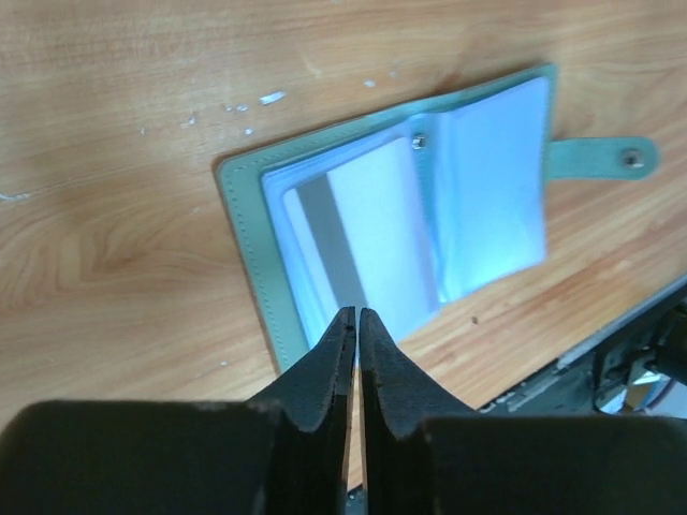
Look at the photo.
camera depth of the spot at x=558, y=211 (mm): 264
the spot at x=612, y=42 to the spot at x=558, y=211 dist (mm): 91
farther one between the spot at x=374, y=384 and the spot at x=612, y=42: spot at x=612, y=42
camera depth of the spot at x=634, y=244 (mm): 331
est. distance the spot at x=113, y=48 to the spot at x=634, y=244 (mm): 347
